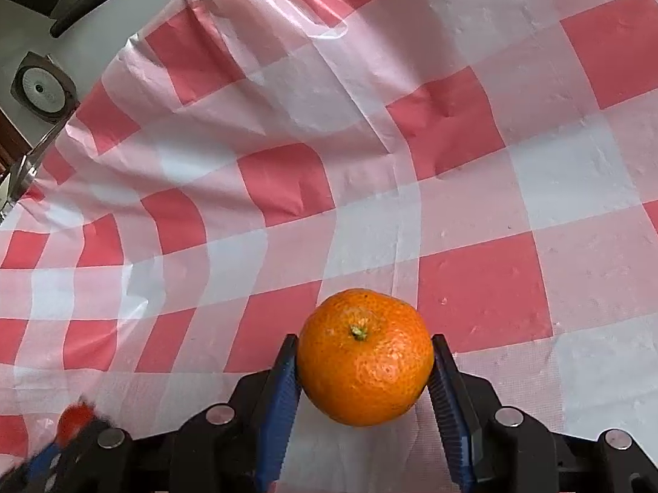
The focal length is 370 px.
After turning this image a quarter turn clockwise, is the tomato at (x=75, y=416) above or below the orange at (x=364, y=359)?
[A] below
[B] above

B

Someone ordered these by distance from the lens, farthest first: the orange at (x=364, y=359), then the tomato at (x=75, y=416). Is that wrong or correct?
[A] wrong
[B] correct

A

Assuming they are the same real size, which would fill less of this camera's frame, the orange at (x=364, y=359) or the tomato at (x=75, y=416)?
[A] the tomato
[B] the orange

A

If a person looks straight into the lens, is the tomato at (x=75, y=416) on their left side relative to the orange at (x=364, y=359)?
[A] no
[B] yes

A

